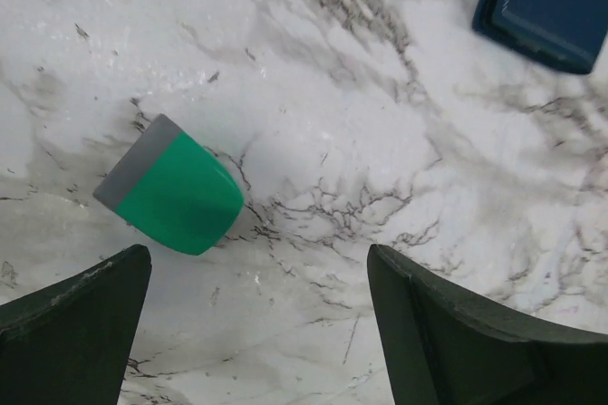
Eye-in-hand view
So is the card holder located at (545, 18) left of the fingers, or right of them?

It's right for the card holder located at (545, 18).

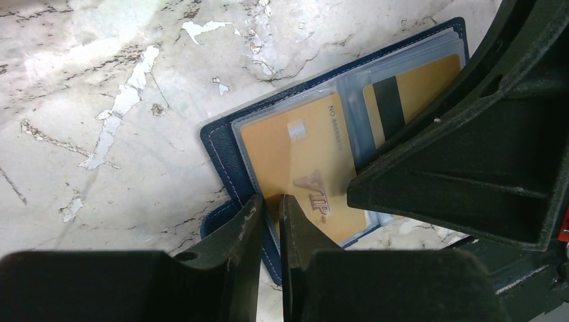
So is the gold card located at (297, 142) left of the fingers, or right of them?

It's right for the gold card located at (297, 142).

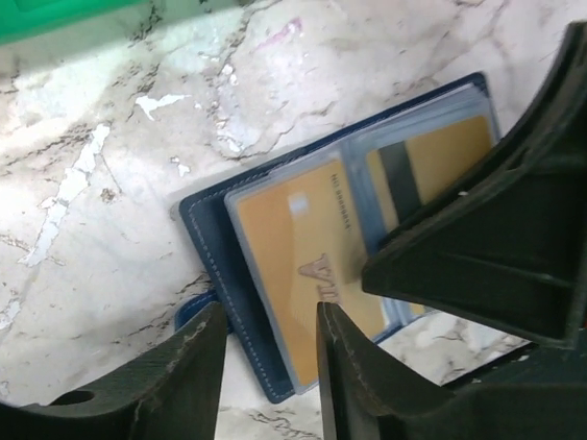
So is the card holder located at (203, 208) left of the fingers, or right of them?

It's left for the card holder located at (203, 208).

